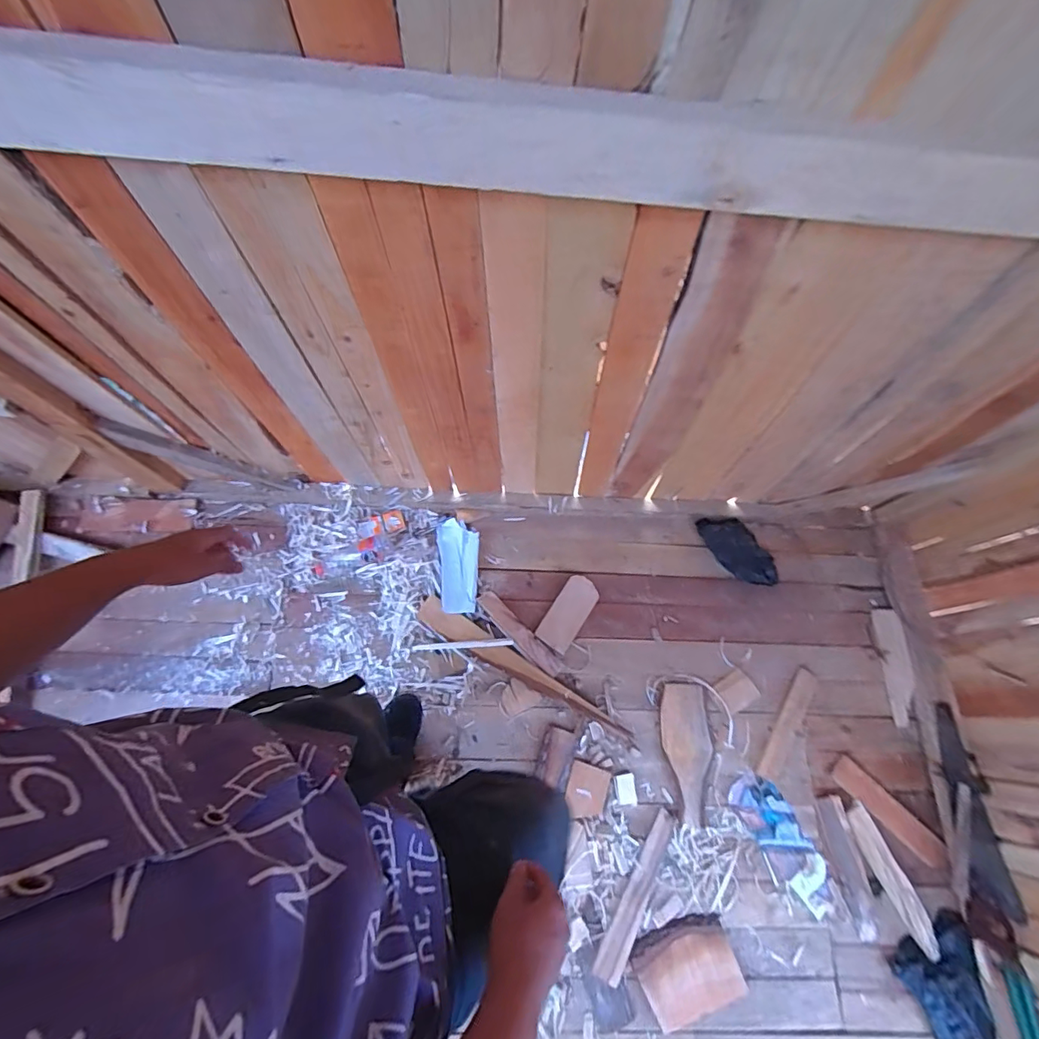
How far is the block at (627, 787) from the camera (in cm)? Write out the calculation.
Endpoints: (623, 773), (628, 806)
Actual span ≈ 8.2 cm
Span in pixels = √((628 - 623)² + (806 - 773)²) = 33 px
Focal length ≈ 500 px
Depth = focal length · actual span / span in pixels = 500 · 8.2 / 33 = 124.2 cm
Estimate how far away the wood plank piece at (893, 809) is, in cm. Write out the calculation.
Endpoints: (834, 763), (946, 865)
Actual span ≈ 37.5 cm
Span in pixels = √((946 - 834)² + (865 - 763)²) = 151 px
Depth = focal length · actual span / span in pixels = 500 · 37.5 / 151 = 124.2 cm
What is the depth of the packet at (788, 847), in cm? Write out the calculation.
Endpoints: (740, 775), (827, 918)
Actual span ≈ 40.2 cm
Span in pixels = √((827 - 740)² + (918 - 775)²) = 167 px
Depth = focal length · actual span / span in pixels = 500 · 40.2 / 167 = 120.4 cm
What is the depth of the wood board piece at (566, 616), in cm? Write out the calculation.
Endpoints: (590, 580), (547, 646)
Actual span ≈ 21.5 cm
Span in pixels = √((590 - 547)² + (646 - 580)²) = 79 px
Depth = focal length · actual span / span in pixels = 500 · 21.5 / 79 = 136.1 cm
